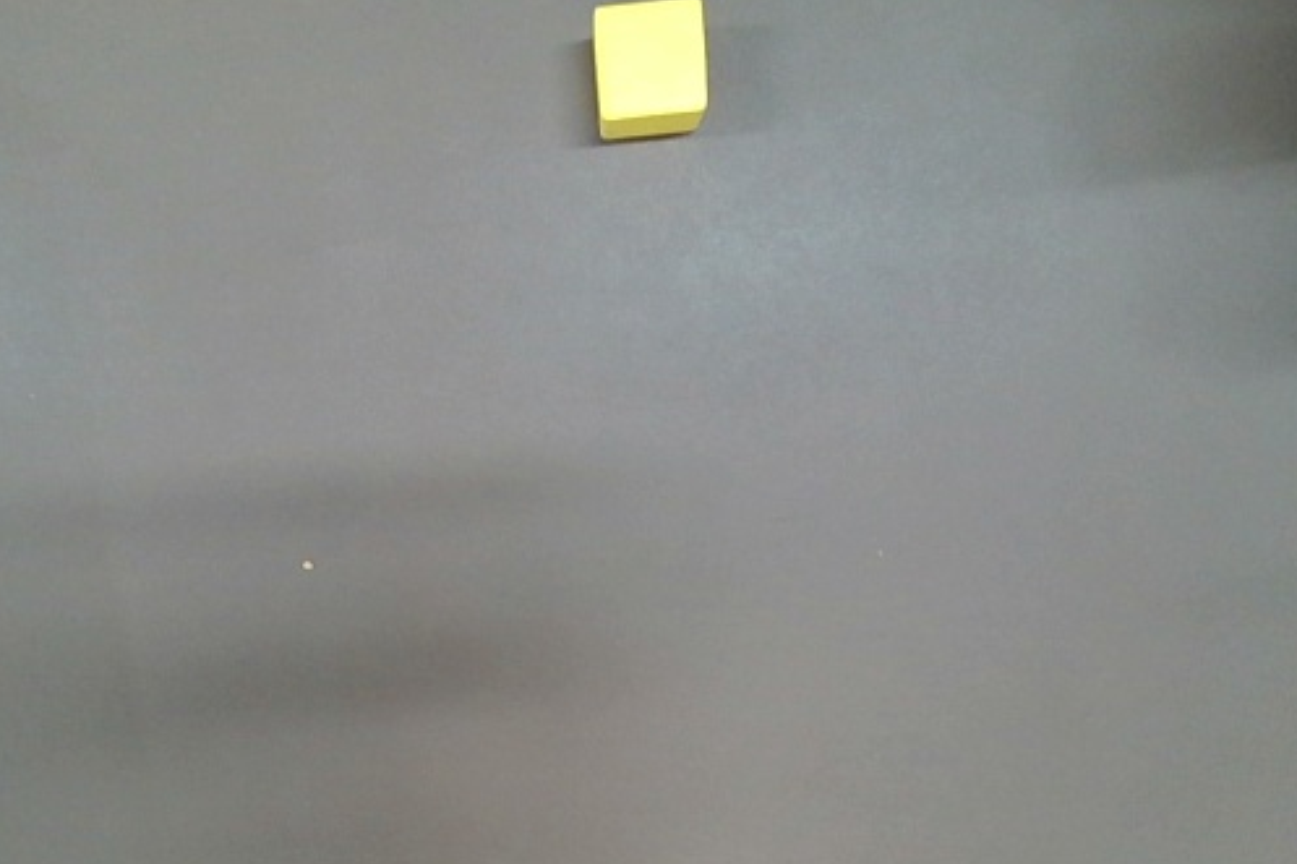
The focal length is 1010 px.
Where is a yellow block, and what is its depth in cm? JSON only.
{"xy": [648, 43], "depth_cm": 45.5}
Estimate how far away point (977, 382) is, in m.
0.52
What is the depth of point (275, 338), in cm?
53.0
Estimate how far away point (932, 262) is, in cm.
51.1
